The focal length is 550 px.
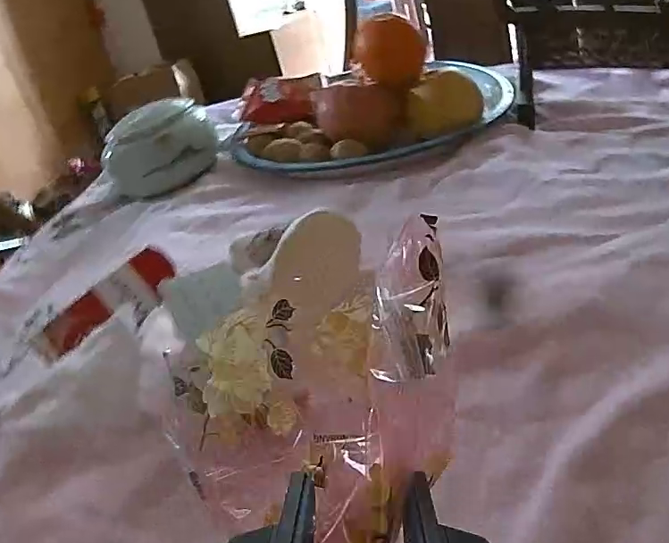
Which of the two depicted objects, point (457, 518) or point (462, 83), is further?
point (462, 83)

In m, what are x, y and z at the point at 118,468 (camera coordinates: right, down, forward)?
(-0.119, 0.103, 0.268)

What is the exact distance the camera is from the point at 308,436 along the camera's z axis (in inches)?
5.36

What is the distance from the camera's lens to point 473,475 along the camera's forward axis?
217 mm

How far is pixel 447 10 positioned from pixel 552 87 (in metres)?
0.65

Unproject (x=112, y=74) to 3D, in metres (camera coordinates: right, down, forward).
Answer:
(-1.080, -0.991, 2.424)

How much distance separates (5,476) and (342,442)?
0.27 metres

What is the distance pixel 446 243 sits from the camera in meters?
0.37

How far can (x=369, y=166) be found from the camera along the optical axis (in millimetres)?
482

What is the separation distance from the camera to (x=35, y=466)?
11.19 inches

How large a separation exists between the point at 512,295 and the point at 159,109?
0.46 meters

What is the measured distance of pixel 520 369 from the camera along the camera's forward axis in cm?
25.9

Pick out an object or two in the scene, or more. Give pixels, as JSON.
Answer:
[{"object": "clear flowered wrapper", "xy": [313, 388]}]

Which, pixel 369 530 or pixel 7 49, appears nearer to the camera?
pixel 369 530

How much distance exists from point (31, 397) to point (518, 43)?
1.756 ft

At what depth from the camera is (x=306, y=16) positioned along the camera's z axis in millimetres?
2536

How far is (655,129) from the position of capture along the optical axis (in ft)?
1.51

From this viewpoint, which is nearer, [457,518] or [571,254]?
[457,518]
